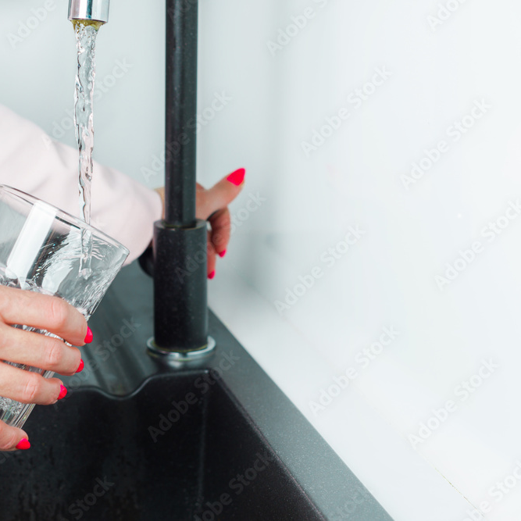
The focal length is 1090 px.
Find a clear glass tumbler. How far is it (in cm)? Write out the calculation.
Position in the image: (41, 265)
Opposite edges: (19, 426), (48, 204)
Span in the image = sqrt((48 - 19)**2 + (426 - 204)**2) = 224 px
Physical span ~ 11.9 cm
Distance from the camera = focal length * physical span / span in the image = 1090 * 11.9 / 224 = 57.9 cm
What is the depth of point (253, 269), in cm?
86.5
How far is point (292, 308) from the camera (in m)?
0.792
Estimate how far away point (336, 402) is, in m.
0.679
